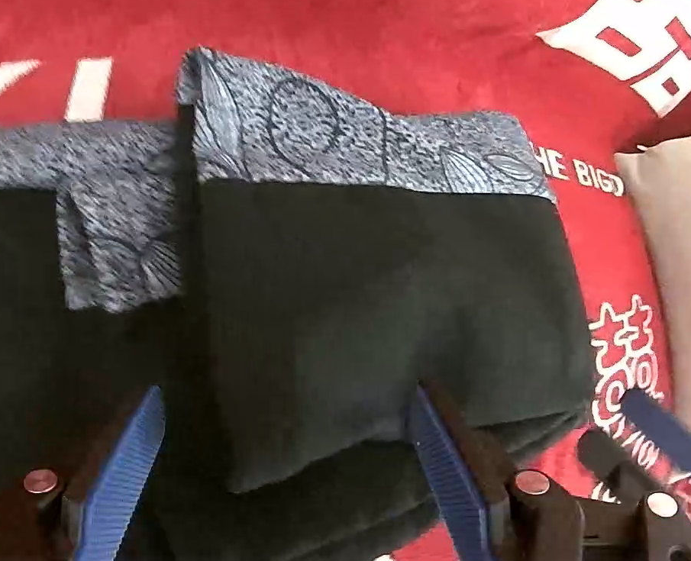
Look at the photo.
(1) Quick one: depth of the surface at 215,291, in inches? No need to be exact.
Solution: Seen from the camera, the surface at 215,291 lies at a depth of 5 inches.
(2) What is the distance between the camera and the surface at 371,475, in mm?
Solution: The distance from the camera to the surface at 371,475 is 130 millimetres.
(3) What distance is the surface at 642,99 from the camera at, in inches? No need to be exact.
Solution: The range from the camera to the surface at 642,99 is 15 inches.
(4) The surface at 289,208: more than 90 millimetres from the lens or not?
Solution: yes
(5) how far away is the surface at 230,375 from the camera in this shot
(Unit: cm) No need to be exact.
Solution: The surface at 230,375 lies at roughly 11 centimetres from the camera.
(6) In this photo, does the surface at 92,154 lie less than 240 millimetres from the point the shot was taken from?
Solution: yes
